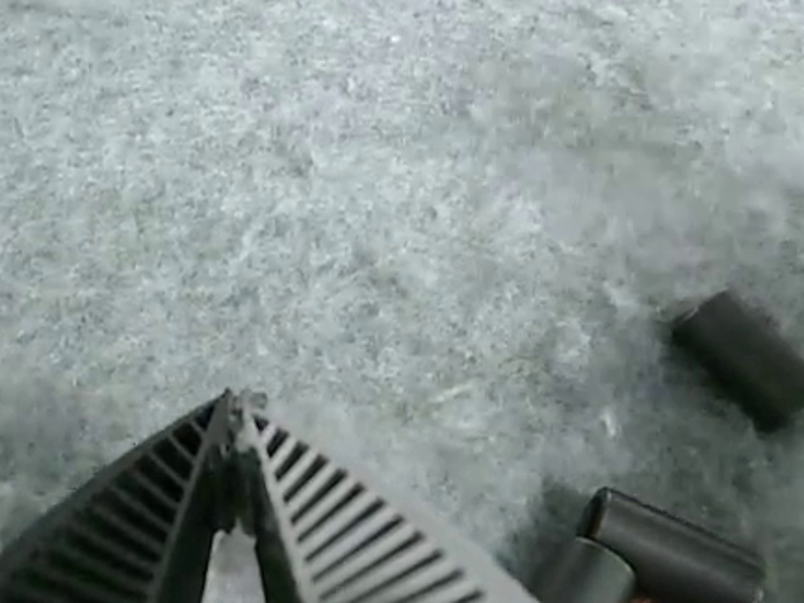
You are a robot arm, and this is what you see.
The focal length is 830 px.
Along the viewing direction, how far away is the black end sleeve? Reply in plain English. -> Approximately 16.8 centimeters.
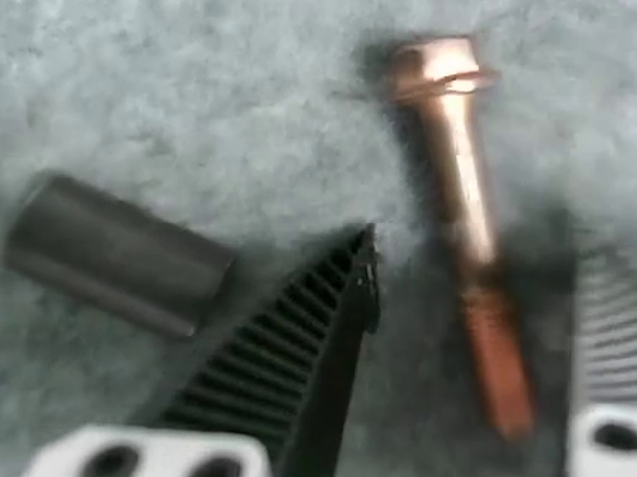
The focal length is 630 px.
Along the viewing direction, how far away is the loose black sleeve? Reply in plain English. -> Approximately 10.6 centimeters.
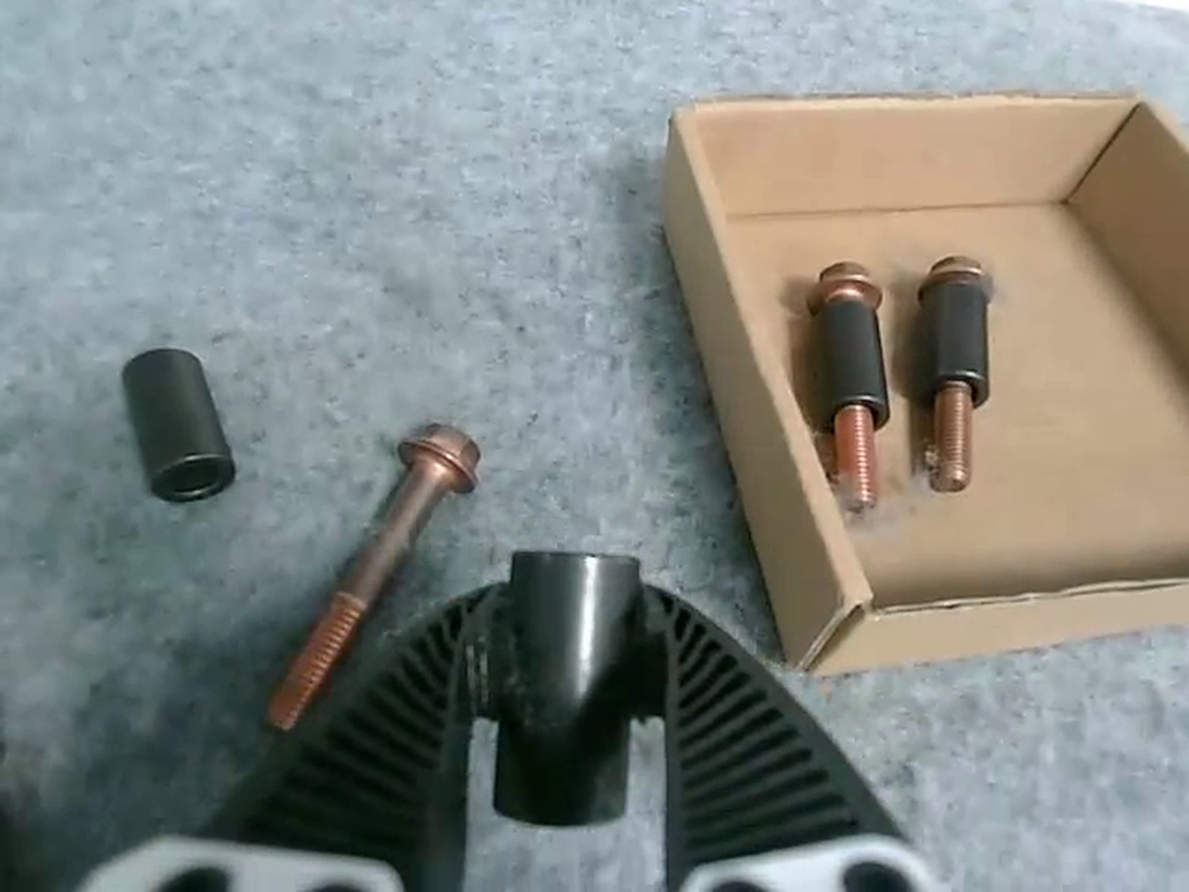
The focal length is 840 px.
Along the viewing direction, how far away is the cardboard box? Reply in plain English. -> Approximately 19.4 centimeters.
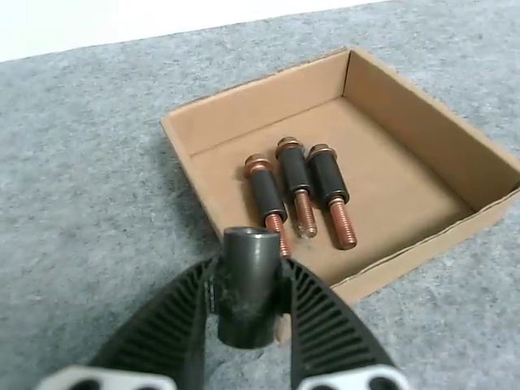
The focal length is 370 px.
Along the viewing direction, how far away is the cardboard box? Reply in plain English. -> Approximately 24.4 centimeters.
